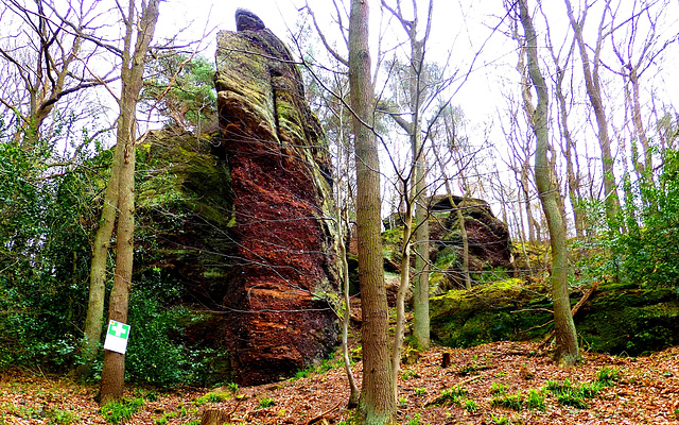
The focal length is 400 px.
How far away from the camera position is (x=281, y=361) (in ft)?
29.5

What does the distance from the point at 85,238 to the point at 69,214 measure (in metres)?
0.78

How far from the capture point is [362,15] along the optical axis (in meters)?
6.01

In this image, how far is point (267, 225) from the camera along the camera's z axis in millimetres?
10023

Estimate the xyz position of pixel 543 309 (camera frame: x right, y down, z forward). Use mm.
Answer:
(4202, 1997, 8156)

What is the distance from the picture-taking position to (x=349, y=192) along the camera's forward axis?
6.05 metres

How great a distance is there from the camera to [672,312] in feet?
22.2

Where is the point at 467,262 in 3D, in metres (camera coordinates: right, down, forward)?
(4.57, 1.80, 14.16)

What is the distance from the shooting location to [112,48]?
8594 millimetres

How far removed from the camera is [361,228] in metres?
5.54

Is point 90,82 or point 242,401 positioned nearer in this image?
point 242,401

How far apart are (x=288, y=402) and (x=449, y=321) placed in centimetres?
488

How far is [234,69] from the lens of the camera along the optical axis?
11070mm

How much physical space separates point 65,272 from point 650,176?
1265cm

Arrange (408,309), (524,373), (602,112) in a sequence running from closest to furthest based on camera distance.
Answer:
(524,373), (602,112), (408,309)

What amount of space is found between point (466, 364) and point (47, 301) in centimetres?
886

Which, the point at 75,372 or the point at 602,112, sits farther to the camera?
the point at 602,112

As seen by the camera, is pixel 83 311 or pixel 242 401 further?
pixel 83 311

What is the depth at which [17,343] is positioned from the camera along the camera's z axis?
7445mm

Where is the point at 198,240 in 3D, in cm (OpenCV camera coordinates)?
(-376, 75, 1061)

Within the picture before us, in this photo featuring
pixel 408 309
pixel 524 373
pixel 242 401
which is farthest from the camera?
pixel 408 309

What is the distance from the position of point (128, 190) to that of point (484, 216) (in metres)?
12.9

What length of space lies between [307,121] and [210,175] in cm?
337
